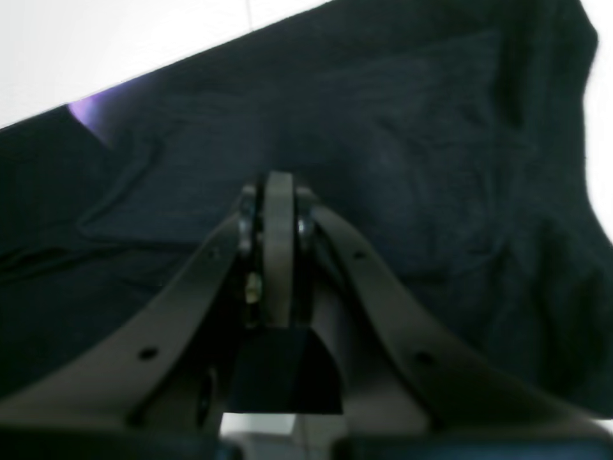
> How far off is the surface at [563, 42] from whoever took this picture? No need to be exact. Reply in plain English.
The distance between the lens and the surface at [563, 42] is 16 centimetres.
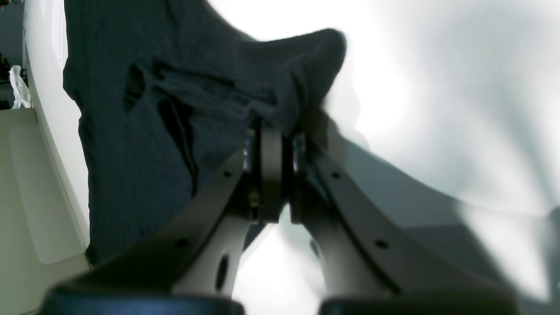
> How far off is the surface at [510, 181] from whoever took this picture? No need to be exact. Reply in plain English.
The distance between the lens and the surface at [510, 181] is 8 centimetres.
